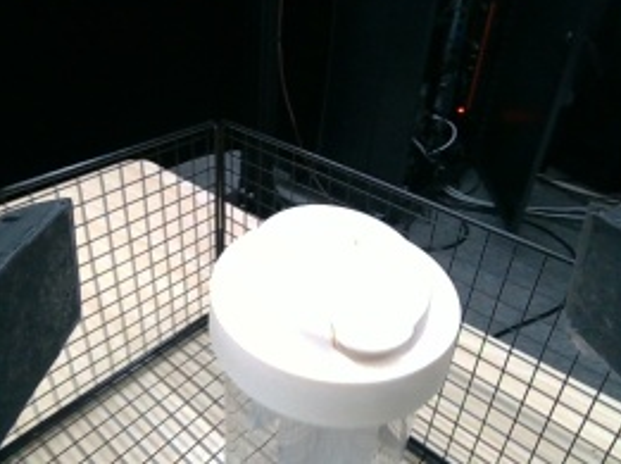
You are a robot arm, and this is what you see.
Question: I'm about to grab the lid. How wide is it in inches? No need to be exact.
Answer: 3 inches

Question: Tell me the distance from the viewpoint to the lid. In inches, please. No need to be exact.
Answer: Estimated at 6 inches.

